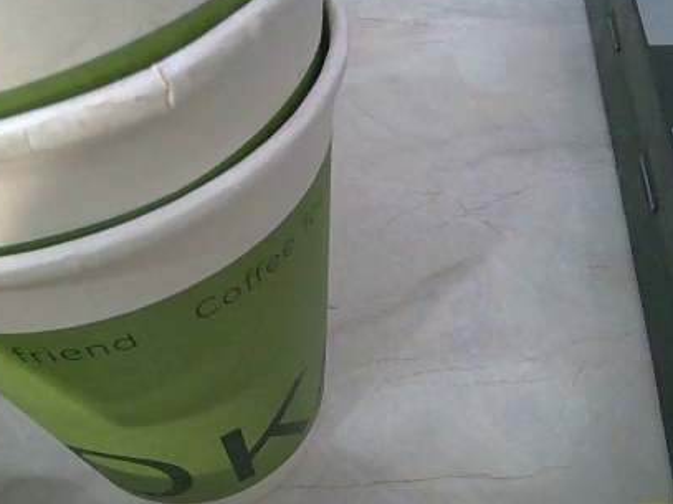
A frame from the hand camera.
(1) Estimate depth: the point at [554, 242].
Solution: About 21.2 cm
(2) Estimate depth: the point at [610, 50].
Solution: About 24.5 cm
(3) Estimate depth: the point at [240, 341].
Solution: About 10.2 cm
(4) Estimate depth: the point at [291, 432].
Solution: About 14.9 cm
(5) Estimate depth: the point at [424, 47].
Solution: About 29.3 cm
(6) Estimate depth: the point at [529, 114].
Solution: About 25.6 cm
